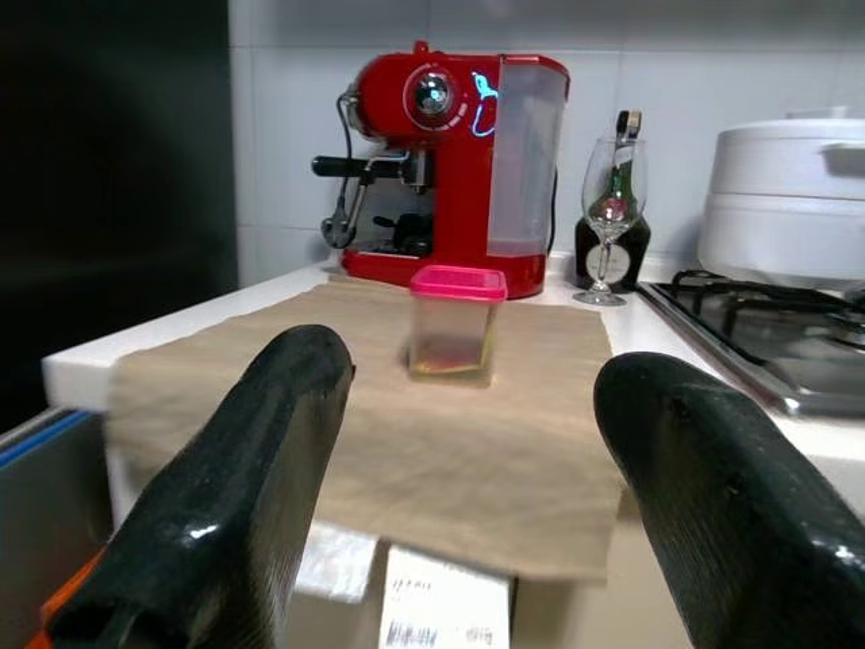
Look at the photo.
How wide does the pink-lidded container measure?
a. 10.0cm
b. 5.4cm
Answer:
b. 5.4cm
